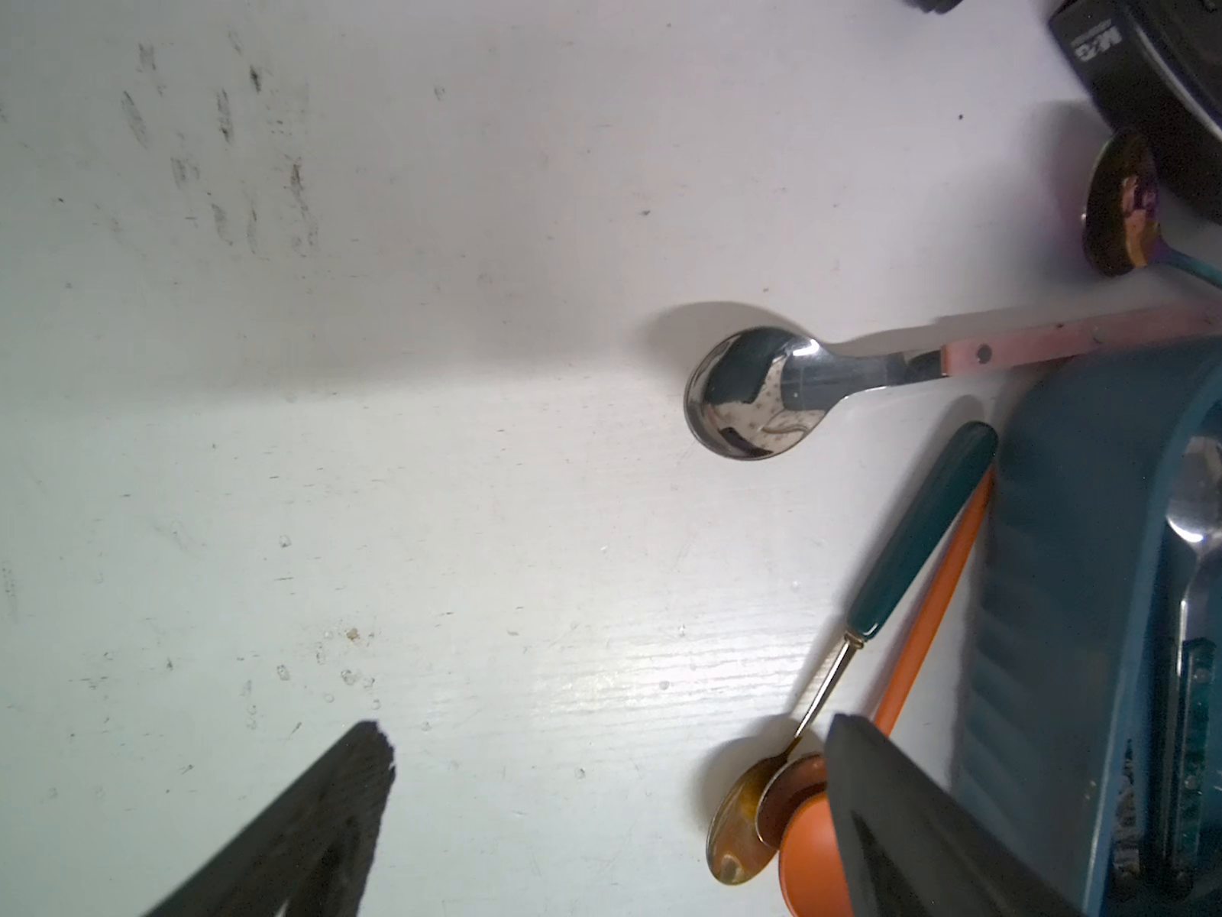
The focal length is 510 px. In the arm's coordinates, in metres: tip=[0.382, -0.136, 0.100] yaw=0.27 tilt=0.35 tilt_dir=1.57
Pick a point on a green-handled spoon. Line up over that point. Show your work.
Green-handled spoon: at (737, 854)
Spot straight below the gripper: (592, 568)
Error right in the image ≈ 0.055 m
Error up in the image ≈ -0.109 m
Image right, in the arm's axes = (cos(yaw), sin(yaw)) = (cos(0.27), sin(0.27)) = (0.964, 0.267)
Image up, in the arm's axes = (-sin(yaw), cos(yaw)) = (-0.267, 0.964)
Move = error right × image right + error up × image up = 0.055 × (0.964, 0.267) + (-0.109) × (-0.267, 0.964) = (0.082, -0.090) m
New position = tip + move = (0.382, -0.136) + (0.082, -0.090) = (0.464, -0.226) m
Length of the move = √(0.082² + (-0.090)²) = 0.122 m
Already lined up (within 0.02 m)? 0.122 ≥ 0.02, so no
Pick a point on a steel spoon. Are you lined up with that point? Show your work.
Steel spoon: at (1123, 240)
Spot straight below the gripper: (592, 568)
Error right in the image ≈ 0.182 m
Error up in the image ≈ 0.106 m
Image right, in the arm's axes = (cos(yaw), sin(yaw)) = (cos(0.27), sin(0.27)) = (0.964, 0.267)
Image up, in the arm's axes = (-sin(yaw), cos(yaw)) = (-0.267, 0.964)
Move = error right × image right + error up × image up = 0.182 × (0.964, 0.267) + 0.106 × (-0.267, 0.964) = (0.147, 0.151) m
New position = tip + move = (0.382, -0.136) + (0.147, 0.151) = (0.529, 0.015) m
Length of the move = √(0.147² + 0.151²) = 0.211 m
Lined up (within 0.02 m)? 0.211 ≥ 0.02, so no
